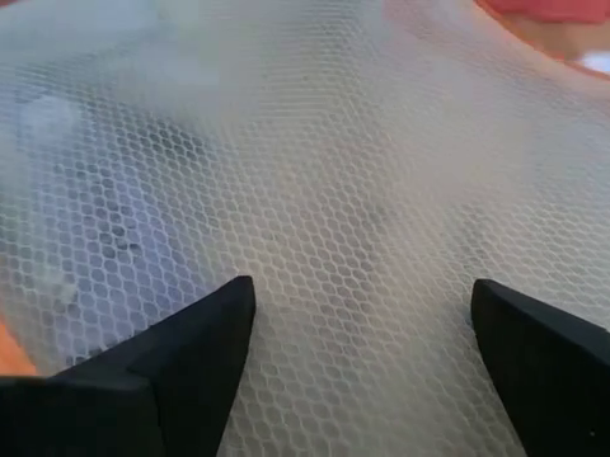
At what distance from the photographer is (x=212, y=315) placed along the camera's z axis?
0.277 feet

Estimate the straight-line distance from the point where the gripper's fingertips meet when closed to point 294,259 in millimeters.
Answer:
22

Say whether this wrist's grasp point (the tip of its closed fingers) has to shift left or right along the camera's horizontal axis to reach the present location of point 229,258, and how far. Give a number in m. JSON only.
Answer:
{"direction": "left", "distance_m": 0.036}

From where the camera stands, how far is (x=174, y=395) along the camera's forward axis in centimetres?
6.8

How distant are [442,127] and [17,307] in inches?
5.52

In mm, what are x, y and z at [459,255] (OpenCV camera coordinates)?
(45, 8, 117)

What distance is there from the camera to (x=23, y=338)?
105 mm

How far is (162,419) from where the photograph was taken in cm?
6.4

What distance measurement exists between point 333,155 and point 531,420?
92mm

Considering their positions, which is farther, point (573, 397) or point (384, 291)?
point (384, 291)

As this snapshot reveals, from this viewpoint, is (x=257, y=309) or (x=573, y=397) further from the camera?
(x=257, y=309)

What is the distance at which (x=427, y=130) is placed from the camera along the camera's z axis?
143mm

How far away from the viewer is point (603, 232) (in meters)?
0.119

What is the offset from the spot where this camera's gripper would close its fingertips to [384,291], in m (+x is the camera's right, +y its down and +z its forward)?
(0.006, -0.003, 0.000)

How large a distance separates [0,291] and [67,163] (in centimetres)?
4.5

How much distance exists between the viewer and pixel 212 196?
0.421ft

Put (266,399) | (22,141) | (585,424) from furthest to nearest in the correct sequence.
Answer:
(22,141) > (266,399) > (585,424)

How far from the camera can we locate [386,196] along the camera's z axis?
128mm

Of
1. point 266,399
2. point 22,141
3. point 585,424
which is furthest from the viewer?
point 22,141

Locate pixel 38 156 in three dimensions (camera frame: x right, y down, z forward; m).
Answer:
(-0.086, -0.023, 0.136)

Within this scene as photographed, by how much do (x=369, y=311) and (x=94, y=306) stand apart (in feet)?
0.235

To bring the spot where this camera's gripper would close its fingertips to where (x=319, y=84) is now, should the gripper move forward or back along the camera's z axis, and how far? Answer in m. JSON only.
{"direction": "forward", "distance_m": 0.045}

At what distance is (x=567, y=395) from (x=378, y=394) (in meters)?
0.040

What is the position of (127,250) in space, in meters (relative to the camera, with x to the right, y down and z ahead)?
(-0.050, 0.006, 0.118)

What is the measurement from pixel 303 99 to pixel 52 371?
0.369 feet

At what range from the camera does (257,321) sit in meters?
0.106
